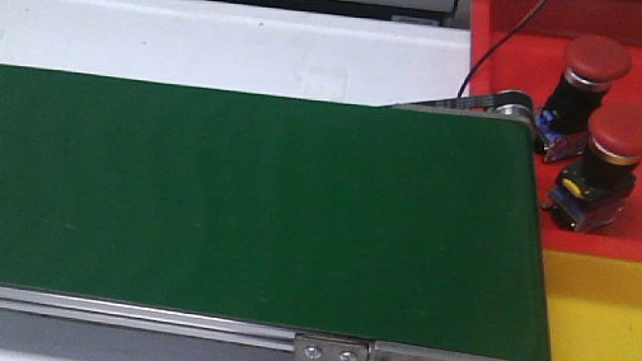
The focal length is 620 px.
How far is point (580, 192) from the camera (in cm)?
36.2
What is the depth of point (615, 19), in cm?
48.3
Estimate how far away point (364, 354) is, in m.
0.277
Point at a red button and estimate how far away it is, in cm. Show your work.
Position in the image: (595, 57)
Endpoints: (565, 59), (631, 59)
Size in the image = 631 − 565 = 66 px
True size ≈ 3.7 cm
Depth = focal length × true size / size in the image = 620 × 3.7 / 66 = 34.8 cm
